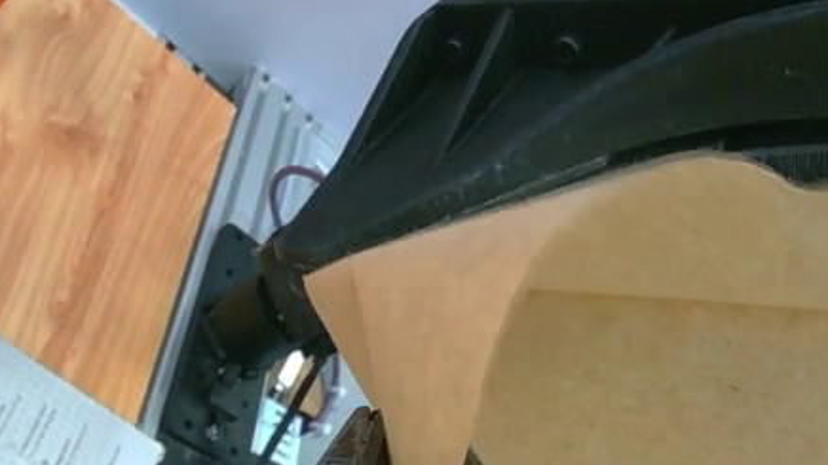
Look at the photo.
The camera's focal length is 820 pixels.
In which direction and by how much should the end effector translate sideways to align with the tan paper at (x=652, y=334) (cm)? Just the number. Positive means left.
-4.5
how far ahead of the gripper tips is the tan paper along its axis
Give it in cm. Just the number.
1.1
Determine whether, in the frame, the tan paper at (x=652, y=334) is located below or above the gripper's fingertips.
above
